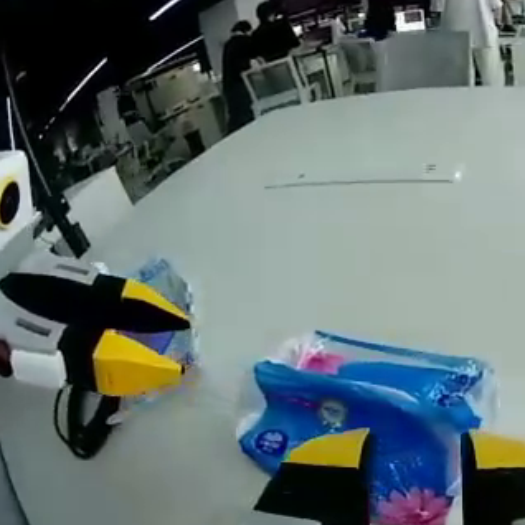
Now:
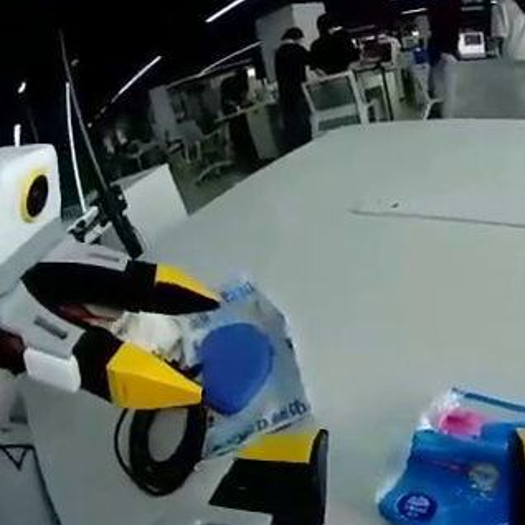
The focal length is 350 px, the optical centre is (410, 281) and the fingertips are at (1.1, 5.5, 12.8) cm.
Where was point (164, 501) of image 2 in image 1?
[92, 462]
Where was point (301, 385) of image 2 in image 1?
[192, 340]
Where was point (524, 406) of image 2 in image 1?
[388, 347]
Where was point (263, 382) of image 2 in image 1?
[169, 342]
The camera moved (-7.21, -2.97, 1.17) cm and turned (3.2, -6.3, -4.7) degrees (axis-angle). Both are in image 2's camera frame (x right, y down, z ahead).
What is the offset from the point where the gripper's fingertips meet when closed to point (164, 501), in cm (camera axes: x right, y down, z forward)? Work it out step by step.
Match in image 1: (92, 462)
Lens distortion: too large to triangulate
Estimated depth ≈ 18.2 cm
Right of the camera ≈ -19.4 cm
Down from the camera ≈ 17.3 cm
Offset = (right, down, depth) − fingertips = (-19.4, 17.3, 18.2) − (1.1, 5.5, 12.8) = (-20.5, 11.8, 5.4) cm
Between the fingers? no
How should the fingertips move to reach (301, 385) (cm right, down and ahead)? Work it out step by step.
Match in image 1: (192, 340)
Lens distortion: too large to triangulate
Estimated depth ≈ 25.0 cm
Right of the camera ≈ -8.3 cm
Down from the camera ≈ 7.9 cm
Offset = (right, down, depth) − fingertips = (-8.3, 7.9, 25.0) − (1.1, 5.5, 12.8) = (-9.4, 2.4, 12.2) cm
Between the fingers? no
